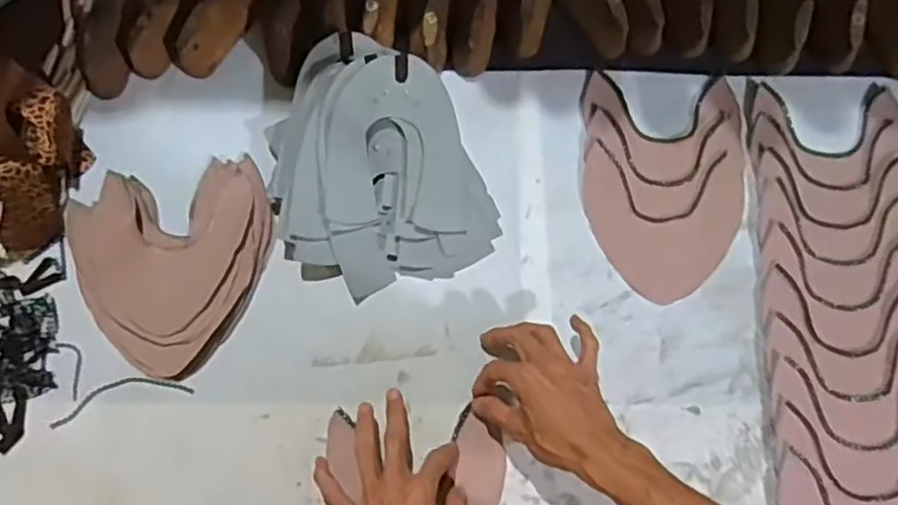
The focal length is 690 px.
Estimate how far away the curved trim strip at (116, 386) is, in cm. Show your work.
Endpoints: (49, 426), (193, 389)
True span ≈ 14.1 cm
Span in pixels = √((193 - 49)² + (426 - 389)²) = 149 px
Distance from the camera = focal length × true span / span in pixels = 690 × 14.1 / 149 = 65.3 cm
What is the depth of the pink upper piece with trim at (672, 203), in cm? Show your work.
Endpoints: (707, 81), (706, 280)
True span ≈ 20.9 cm
Span in pixels = √((707 - 706)² + (280 - 81)²) = 199 px
Distance from the camera = focal length × true span / span in pixels = 690 × 20.9 / 199 = 72.5 cm
